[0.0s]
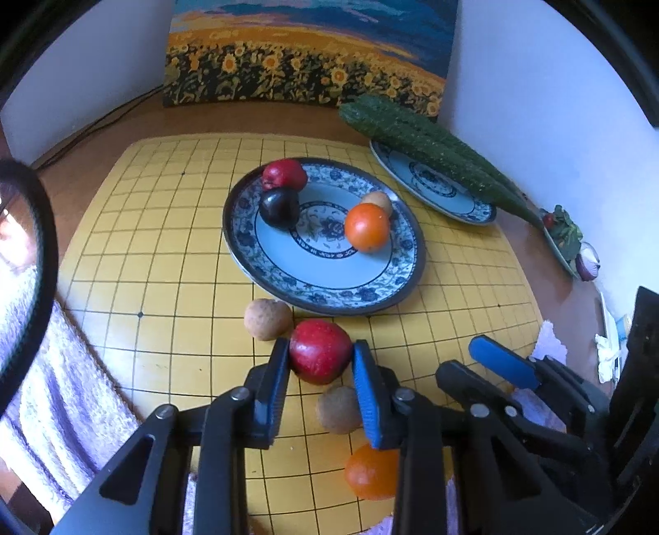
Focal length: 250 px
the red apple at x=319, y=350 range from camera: 4.2 in
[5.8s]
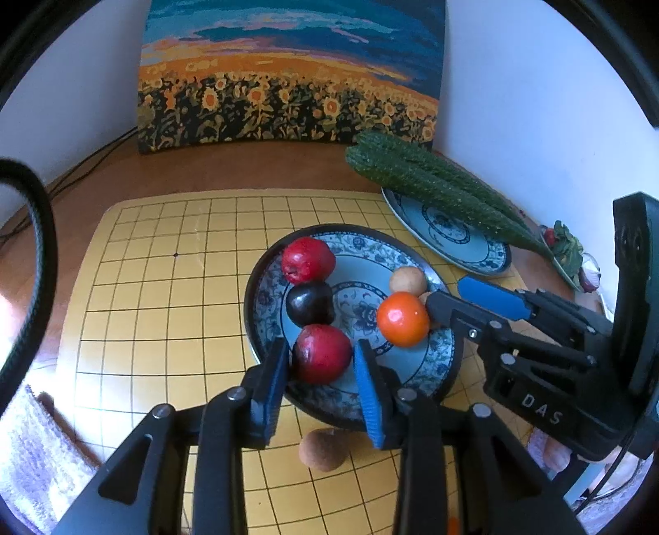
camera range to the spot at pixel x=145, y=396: 4.1 in
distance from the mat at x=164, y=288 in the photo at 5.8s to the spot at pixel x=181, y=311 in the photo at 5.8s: 0.9 in
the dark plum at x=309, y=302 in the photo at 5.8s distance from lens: 5.2 in
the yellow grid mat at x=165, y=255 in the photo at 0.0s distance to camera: 5.7 in
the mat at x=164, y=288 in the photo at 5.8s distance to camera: 5.8 in
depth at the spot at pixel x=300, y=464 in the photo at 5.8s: 4.1 in
